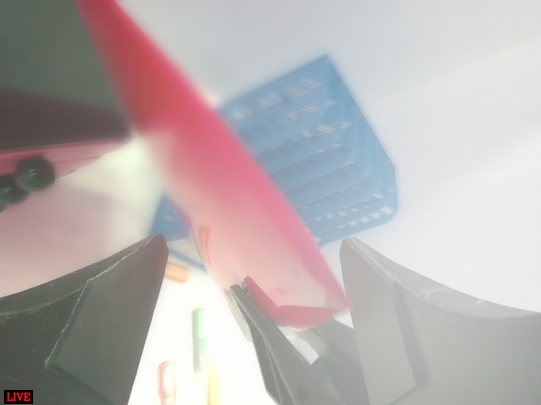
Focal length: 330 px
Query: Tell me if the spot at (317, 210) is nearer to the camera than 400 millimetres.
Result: No
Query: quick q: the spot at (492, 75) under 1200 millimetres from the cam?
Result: Yes
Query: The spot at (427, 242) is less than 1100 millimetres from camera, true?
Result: Yes
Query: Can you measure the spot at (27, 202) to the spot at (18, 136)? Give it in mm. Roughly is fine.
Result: 195
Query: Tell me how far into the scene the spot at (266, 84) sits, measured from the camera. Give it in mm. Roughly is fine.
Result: 524
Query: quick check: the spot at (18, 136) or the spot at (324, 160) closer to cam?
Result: spot at (18, 136)
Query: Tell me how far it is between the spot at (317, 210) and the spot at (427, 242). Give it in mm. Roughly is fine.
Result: 277
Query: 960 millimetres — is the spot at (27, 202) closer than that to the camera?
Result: Yes
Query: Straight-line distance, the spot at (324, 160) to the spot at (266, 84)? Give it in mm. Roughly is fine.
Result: 151
